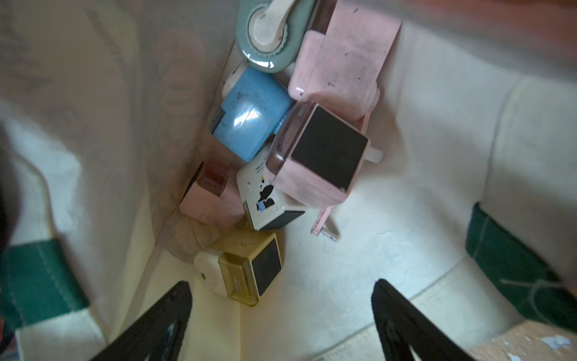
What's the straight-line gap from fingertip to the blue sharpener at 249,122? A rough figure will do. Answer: About 6 in.
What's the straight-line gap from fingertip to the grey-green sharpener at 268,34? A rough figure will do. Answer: About 6 in.
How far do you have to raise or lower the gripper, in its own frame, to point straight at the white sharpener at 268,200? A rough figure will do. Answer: Down by 1 in.
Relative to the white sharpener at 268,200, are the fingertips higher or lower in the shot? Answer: Lower.
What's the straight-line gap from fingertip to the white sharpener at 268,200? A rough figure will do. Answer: About 5 in.
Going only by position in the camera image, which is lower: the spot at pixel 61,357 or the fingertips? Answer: The spot at pixel 61,357.
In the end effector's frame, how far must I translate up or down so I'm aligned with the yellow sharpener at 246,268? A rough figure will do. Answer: Down by 3 in.
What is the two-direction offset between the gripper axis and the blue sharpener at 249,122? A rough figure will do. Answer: Left by 1 in, up by 2 in.
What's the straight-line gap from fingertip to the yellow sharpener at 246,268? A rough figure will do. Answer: About 4 in.
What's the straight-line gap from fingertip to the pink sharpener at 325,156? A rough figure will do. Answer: About 3 in.
